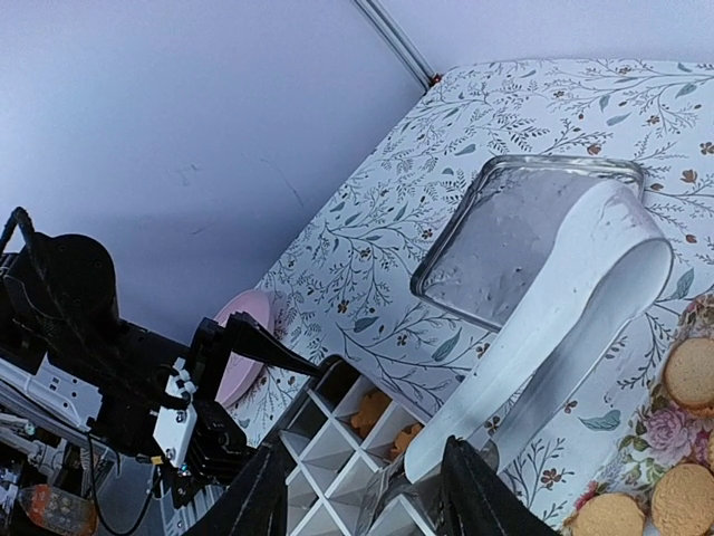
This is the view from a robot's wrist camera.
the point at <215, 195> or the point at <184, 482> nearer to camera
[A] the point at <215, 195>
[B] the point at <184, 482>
[B] the point at <184, 482>
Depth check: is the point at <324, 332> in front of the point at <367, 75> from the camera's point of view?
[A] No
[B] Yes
[B] Yes
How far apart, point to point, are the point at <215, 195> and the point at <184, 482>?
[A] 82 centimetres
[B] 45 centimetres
[B] 45 centimetres
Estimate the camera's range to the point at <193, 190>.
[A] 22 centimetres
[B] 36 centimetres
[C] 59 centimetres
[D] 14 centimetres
[C] 59 centimetres
